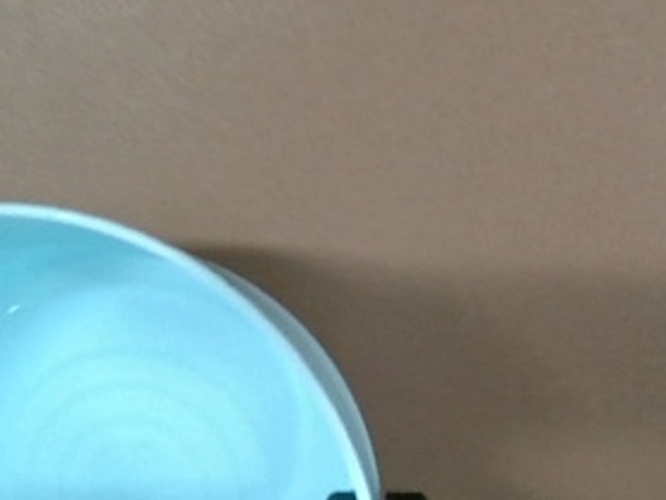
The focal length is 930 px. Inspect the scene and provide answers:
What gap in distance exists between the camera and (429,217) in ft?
0.59

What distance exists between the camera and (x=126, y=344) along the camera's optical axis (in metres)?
0.19

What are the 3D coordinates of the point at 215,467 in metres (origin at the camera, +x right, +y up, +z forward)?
(-0.022, -0.042, 0.186)

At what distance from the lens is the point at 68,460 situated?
193 mm

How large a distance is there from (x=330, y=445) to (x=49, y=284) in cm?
6.2

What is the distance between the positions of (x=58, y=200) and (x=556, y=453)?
110 millimetres

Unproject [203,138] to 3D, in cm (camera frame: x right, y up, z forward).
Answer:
(-2.5, 2.2, 18.4)

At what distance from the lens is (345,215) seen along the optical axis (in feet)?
0.60

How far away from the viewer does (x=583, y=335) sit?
0.18m

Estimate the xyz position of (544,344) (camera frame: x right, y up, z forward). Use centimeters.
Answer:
(4.2, -1.9, 18.2)

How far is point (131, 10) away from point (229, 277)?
0.192ft

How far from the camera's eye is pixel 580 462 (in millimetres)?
184

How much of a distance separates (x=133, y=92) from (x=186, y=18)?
0.02 meters

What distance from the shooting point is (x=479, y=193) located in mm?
180

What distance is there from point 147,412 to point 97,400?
0.01 m

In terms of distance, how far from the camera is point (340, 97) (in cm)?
18.0

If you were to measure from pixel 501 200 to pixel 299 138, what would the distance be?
41mm

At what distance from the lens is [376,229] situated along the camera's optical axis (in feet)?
0.60
